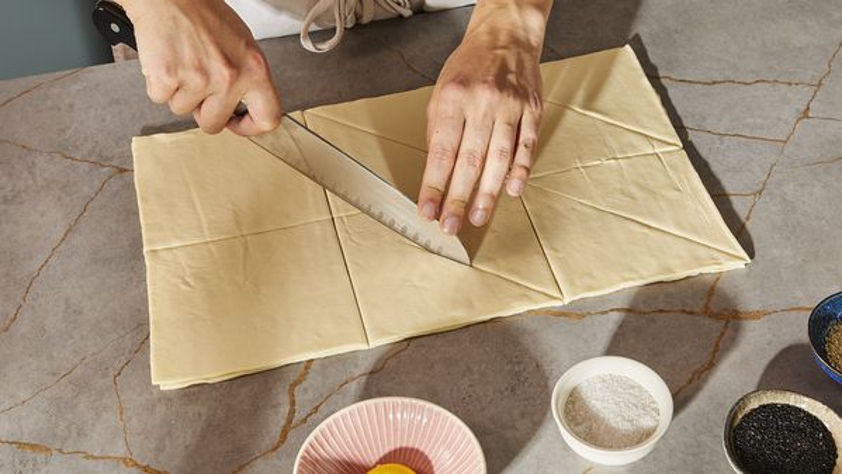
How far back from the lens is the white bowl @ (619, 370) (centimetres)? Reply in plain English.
I'd estimate 92.3 cm.

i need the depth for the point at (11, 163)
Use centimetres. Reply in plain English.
109.7 cm.

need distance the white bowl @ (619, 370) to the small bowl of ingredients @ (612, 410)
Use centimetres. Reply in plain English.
2.9 cm

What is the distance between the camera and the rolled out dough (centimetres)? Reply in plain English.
Approximately 99.0 cm.

